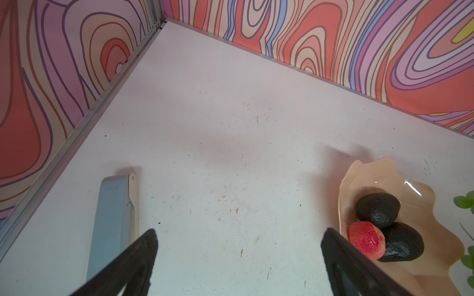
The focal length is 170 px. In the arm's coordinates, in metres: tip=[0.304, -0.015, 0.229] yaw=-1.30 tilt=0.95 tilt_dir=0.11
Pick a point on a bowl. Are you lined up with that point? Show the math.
Bowl: at (422, 274)
Going straight down, the gripper lands at: (207, 237)
Error right in the picture ~ 0.396 m
Error up in the picture ~ -0.062 m
Picture right, in the arm's axes = (cos(yaw), sin(yaw)) = (cos(-1.30), sin(-1.30)) = (0.267, -0.964)
Picture up, in the arm's axes = (-sin(yaw), cos(yaw)) = (0.964, 0.267)
Move = error right * picture right + error up * picture up = 0.396 * (0.267, -0.964) + (-0.062) * (0.964, 0.267) = (0.046, -0.398) m
Target = tip + move = (0.304, -0.015) + (0.046, -0.398) = (0.350, -0.413) m
Distance to move = sqrt(0.046**2 + (-0.398)**2) = 0.401 m
Lined up (within 0.02 m)? 0.401 >= 0.02, so no
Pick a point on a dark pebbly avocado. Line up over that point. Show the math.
Dark pebbly avocado: at (377, 208)
Going straight down, the gripper lands at: (207, 237)
Error right in the picture ~ 0.315 m
Error up in the picture ~ 0.043 m
Picture right, in the arm's axes = (cos(yaw), sin(yaw)) = (cos(-1.30), sin(-1.30)) = (0.267, -0.964)
Picture up, in the arm's axes = (-sin(yaw), cos(yaw)) = (0.964, 0.267)
Move = error right * picture right + error up * picture up = 0.315 * (0.267, -0.964) + 0.043 * (0.964, 0.267) = (0.126, -0.292) m
Target = tip + move = (0.304, -0.015) + (0.126, -0.292) = (0.430, -0.307) m
Distance to move = sqrt(0.126**2 + (-0.292)**2) = 0.318 m
Lined up to begin with (within 0.02 m)? 0.318 >= 0.02, so no
